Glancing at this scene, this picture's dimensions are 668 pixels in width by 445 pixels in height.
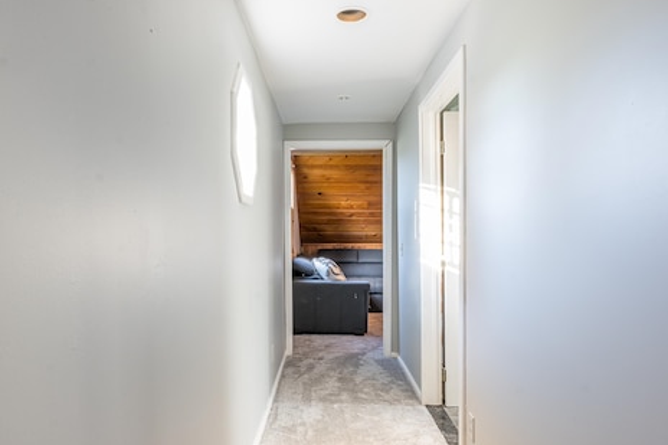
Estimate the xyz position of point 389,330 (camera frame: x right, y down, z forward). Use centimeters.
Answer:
(53, 105, 475)

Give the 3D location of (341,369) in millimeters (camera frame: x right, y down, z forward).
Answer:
(67, 1300, 4318)

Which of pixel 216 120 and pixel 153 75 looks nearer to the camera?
pixel 153 75

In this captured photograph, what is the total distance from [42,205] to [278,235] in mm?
3436

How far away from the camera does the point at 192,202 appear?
59.1 inches

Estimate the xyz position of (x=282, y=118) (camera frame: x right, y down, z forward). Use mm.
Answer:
(-465, -929, 4528)

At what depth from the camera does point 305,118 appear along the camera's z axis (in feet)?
14.9

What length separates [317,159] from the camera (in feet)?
23.1

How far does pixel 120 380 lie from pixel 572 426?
1166 millimetres

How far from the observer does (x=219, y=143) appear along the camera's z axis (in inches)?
74.1

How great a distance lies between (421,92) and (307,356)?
106 inches

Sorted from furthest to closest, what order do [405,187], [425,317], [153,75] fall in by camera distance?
[405,187] → [425,317] → [153,75]

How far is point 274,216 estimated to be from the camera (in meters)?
3.90

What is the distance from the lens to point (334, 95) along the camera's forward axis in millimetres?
3802

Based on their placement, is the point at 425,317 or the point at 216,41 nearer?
the point at 216,41

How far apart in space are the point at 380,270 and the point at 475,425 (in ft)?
21.2

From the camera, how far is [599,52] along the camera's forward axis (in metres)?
1.24

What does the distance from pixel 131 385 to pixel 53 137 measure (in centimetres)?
53

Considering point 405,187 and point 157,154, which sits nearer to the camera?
point 157,154

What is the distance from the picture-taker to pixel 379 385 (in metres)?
3.88

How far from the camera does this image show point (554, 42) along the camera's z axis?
1497 millimetres

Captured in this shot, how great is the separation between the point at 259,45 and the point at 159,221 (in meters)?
1.88

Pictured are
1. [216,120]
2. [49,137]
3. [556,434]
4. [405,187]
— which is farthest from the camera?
[405,187]
